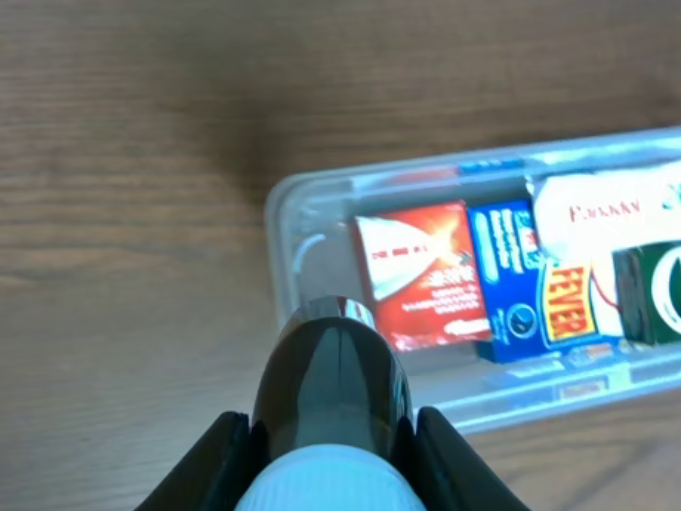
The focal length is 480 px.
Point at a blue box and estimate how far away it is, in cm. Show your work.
Location: (552, 308)
Opposite edges: (481, 285), (612, 267)
Size in pixels = sqrt((612 - 481)**2 + (285 - 267)**2) = 132 px
True size ~ 8.7 cm
Distance from the camera = focal length * true size / size in pixels = 480 * 8.7 / 132 = 31.6 cm
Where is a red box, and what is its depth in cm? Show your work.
Location: (421, 265)
Opposite edges: (409, 209), (436, 344)
Size in pixels = sqrt((436 - 409)**2 + (344 - 209)**2) = 138 px
True size ~ 8.3 cm
Distance from the camera = focal length * true size / size in pixels = 480 * 8.3 / 138 = 28.9 cm
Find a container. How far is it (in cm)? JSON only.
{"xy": [489, 396], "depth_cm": 32.7}
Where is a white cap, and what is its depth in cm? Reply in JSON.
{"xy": [329, 488], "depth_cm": 7.0}
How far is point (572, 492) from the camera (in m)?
0.331
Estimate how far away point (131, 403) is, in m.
0.297
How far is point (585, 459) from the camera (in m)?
0.334
